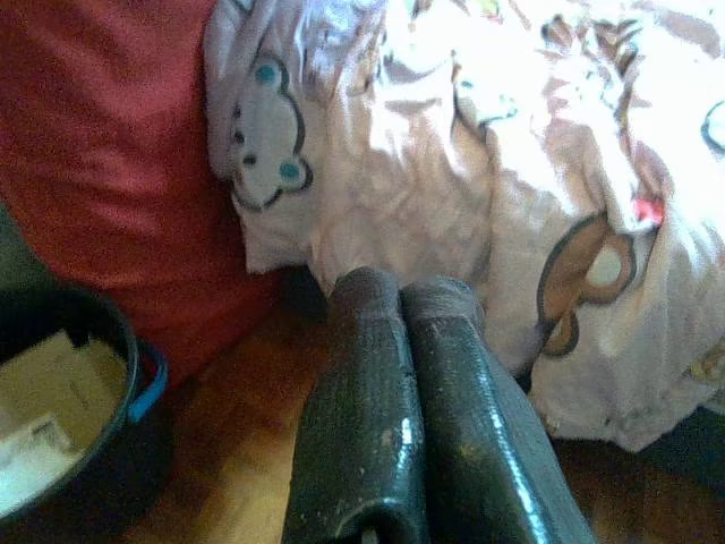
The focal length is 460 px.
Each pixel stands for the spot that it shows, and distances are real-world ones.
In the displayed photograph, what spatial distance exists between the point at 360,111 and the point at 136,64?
25.4 centimetres

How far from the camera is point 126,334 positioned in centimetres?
56.3

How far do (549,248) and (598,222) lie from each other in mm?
57

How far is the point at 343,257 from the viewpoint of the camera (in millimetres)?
618

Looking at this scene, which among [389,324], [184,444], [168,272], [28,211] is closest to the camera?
[389,324]

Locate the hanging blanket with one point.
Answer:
(453, 170)

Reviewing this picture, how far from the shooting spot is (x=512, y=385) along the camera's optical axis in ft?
0.206

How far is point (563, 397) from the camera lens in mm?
563

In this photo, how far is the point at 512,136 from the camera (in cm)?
53.6

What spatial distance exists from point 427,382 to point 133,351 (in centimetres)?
57.0

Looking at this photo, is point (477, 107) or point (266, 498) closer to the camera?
point (477, 107)

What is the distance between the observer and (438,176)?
535 millimetres

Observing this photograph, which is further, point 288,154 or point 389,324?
point 288,154

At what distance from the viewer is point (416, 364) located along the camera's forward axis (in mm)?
67

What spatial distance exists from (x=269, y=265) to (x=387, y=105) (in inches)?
11.69

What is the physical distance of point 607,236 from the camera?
0.493 meters

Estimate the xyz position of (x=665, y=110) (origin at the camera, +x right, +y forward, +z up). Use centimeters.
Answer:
(39.5, 59.0, 20.7)

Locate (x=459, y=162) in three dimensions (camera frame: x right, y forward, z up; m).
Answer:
(0.113, 0.537, 0.126)
